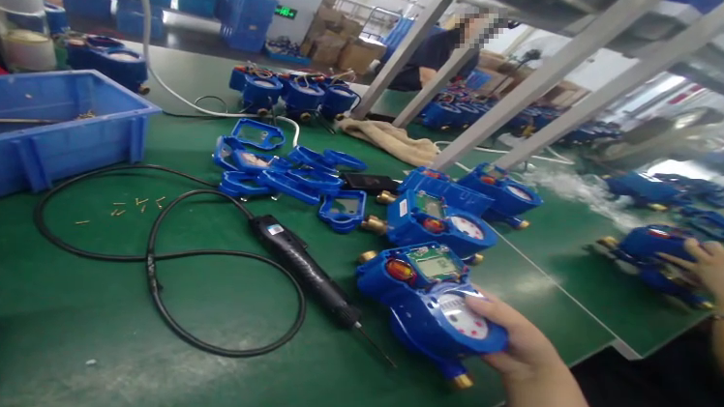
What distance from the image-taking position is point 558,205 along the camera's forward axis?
106.8cm

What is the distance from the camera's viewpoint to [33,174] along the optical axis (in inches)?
10.46

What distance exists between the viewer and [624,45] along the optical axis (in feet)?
2.09

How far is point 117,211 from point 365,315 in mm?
355

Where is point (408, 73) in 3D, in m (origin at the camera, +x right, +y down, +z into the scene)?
(0.248, -0.963, 1.767)

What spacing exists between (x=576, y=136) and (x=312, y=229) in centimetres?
174.8

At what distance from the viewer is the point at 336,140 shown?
2.545 ft

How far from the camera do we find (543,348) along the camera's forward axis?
36.5 cm

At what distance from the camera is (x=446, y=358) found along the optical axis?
0.38m

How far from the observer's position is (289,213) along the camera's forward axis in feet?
1.60

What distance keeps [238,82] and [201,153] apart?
0.849ft

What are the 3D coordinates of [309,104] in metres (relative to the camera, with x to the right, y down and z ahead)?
(-0.124, -0.324, 0.723)

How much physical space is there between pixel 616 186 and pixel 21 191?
5.644ft

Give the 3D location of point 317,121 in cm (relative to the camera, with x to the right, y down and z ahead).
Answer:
(-12.1, -30.2, 83.1)

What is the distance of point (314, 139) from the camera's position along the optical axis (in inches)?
29.32

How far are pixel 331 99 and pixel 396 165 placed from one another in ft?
1.00

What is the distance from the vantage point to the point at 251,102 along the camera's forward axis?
25.43 inches
